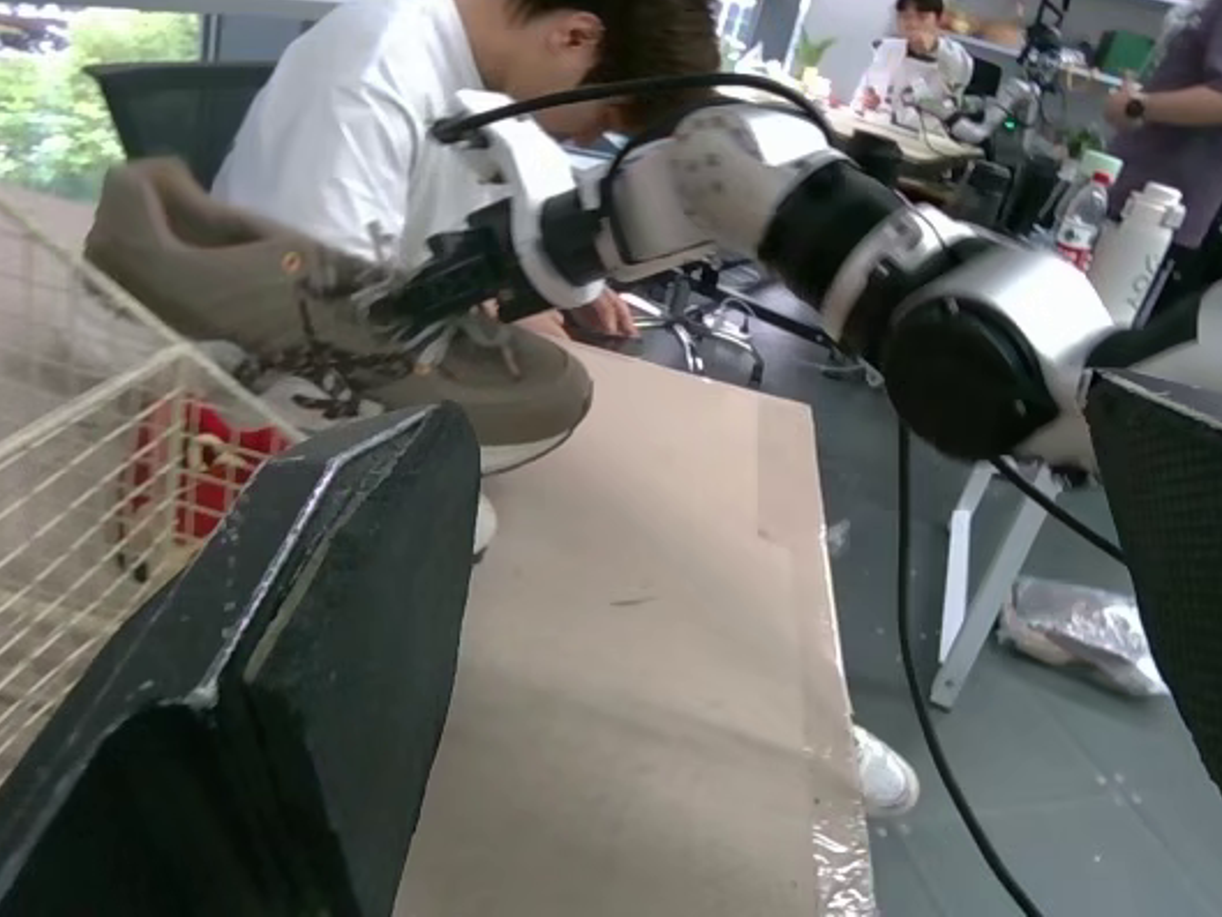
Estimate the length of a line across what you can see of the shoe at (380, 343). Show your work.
Actual span ~ 23.9 cm
Opposite edges: (97, 208), (570, 434)
Span in the image = sqrt((570 - 97)**2 + (434 - 208)**2) = 524 px
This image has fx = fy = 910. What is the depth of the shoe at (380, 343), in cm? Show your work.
Distance from the camera = focal length * actual span / span in the image = 910 * 23.9 / 524 = 41.5 cm
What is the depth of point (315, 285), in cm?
42.8
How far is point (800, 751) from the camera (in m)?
0.37
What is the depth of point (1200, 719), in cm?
8.2
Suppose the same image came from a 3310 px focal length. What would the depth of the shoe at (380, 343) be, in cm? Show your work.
Distance from the camera = focal length * actual span / span in the image = 3310 * 23.9 / 524 = 151.0 cm
